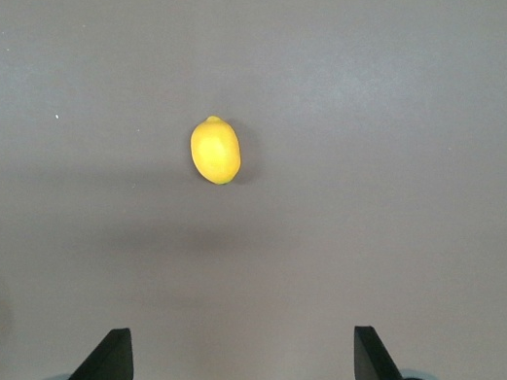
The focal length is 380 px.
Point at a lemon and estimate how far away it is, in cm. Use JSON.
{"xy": [214, 146], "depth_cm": 48.4}
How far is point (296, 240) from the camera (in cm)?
56.9
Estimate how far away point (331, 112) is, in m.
0.529
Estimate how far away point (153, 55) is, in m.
0.520
